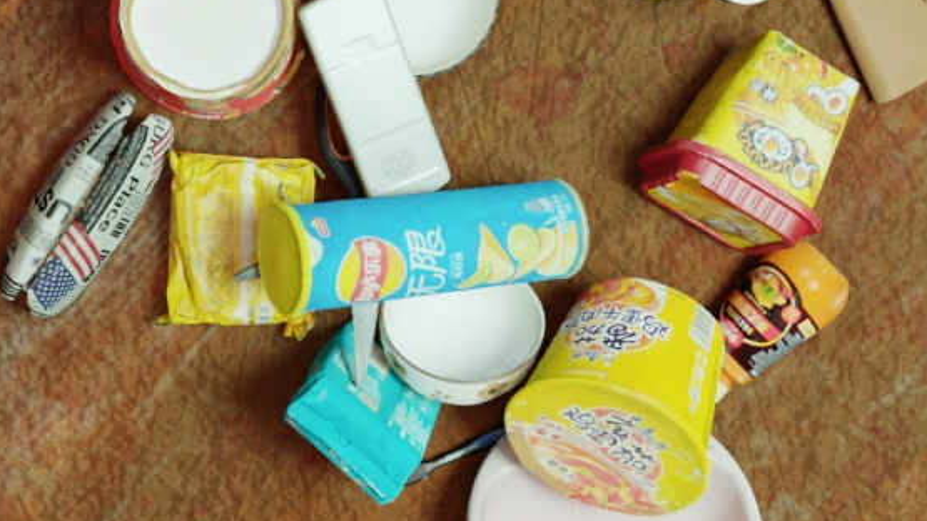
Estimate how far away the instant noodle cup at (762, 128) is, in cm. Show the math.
Edge pixels: (816, 56), (705, 233)
Actual size: about 14.5 cm
Apparent size = sqrt((816 - 705)^2 + (233 - 56)^2) = 209 px
Focal length: about 1530 px
Depth = focal length * actual size / apparent size = 1530 * 14.5 / 209 = 106.1 cm
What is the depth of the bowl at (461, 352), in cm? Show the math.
Edge pixels: (378, 334), (545, 334)
Actual size: about 11.6 cm
Apparent size = 545 - 378 = 167 px
Depth = focal length * actual size / apparent size = 1530 * 11.6 / 167 = 106.3 cm
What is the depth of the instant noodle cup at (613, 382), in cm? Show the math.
Edge pixels: (627, 276), (627, 514)
Actual size: about 15.9 cm
Apparent size = 514 - 276 = 238 px
Depth = focal length * actual size / apparent size = 1530 * 15.9 / 238 = 102.2 cm
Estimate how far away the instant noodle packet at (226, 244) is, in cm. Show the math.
Edge pixels: (238, 156), (238, 325)
Actual size: about 11.7 cm
Apparent size = 325 - 156 = 169 px
Depth = focal length * actual size / apparent size = 1530 * 11.7 / 169 = 105.9 cm
